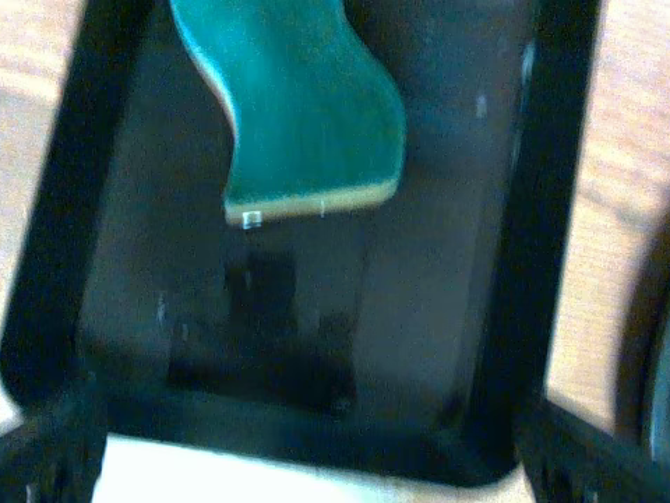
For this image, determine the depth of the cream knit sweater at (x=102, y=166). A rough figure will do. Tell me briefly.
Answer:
There isn't a cream knit sweater in this view.
Distance of the green sponge at (x=296, y=113) from the lens? A rough figure will do. Tell me briefly.
Answer:
17 cm from the camera.
What distance is the spot at pixel (x=99, y=270) from the camera at? A rough figure will do. Tell me briefly.
Answer:
Its depth is about 18 cm.
Is the spot at pixel (x=76, y=76) less than 7 cm out from the lens?
Answer:
nope
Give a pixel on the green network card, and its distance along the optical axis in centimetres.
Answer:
I can't answer that: there isn't a green network card in the photo.
